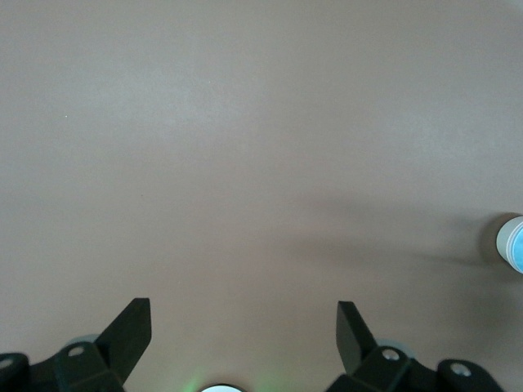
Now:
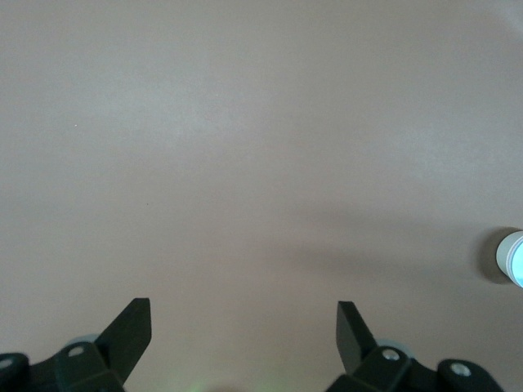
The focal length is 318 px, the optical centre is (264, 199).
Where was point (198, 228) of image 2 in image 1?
[194, 218]
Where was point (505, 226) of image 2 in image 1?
[506, 212]
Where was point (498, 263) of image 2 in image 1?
[499, 249]
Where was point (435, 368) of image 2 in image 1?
on the gripper
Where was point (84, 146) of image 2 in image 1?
[75, 137]
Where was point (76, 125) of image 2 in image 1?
[66, 116]
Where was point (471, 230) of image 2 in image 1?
[470, 216]
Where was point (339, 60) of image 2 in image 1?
[334, 43]
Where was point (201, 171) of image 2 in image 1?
[195, 161]
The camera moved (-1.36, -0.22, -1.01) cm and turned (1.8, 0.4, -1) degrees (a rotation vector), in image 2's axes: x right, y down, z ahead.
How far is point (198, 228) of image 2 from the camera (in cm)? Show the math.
In image 1: (194, 218)
Lens distortion: small
With the camera's turn undone = (194, 218) rotated by (-1.8, -0.4, 1) degrees = (191, 227)
Shift in x = 191 - 198 = -7 px, too small to triangulate
Depth by eye ≈ 64.6 cm
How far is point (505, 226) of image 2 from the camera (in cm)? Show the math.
In image 1: (506, 212)
Lens distortion: small
With the camera's turn undone = (506, 212) rotated by (-1.8, -0.4, 1) degrees = (503, 226)
Shift in x = 503 - 505 = -2 px, too small to triangulate
Depth by eye ≈ 64.0 cm
